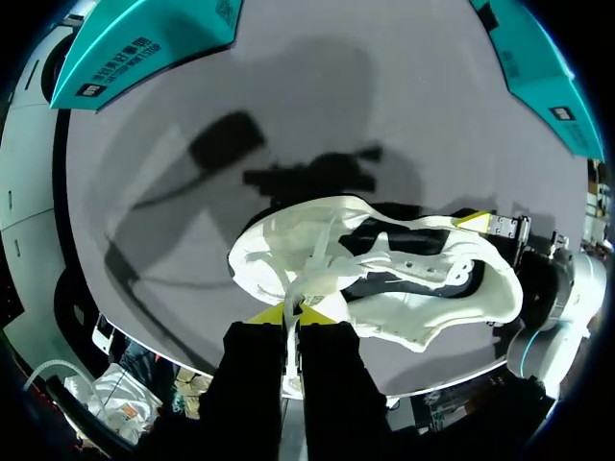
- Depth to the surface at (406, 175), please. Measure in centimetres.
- Looks like 18.9 cm.
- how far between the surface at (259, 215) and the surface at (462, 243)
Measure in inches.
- 8.3 in
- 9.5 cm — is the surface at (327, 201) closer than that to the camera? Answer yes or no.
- no
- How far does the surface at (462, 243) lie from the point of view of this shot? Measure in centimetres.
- 13.9 cm or so.
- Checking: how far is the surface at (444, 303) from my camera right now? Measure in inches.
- Around 6.3 in.
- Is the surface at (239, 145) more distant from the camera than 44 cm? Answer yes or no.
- no
